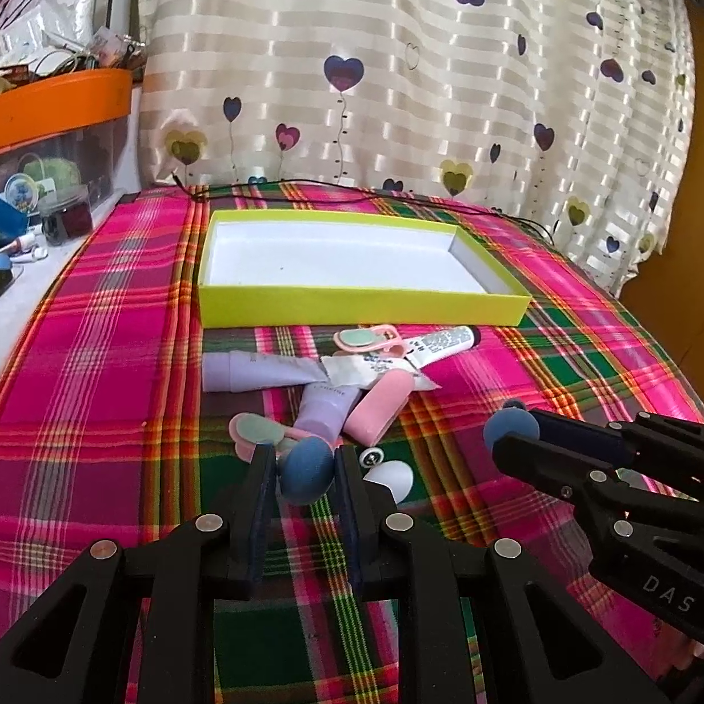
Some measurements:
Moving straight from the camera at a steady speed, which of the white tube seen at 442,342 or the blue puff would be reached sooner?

the blue puff

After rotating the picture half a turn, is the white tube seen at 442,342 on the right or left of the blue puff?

left

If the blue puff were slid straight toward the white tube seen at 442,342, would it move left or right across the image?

right

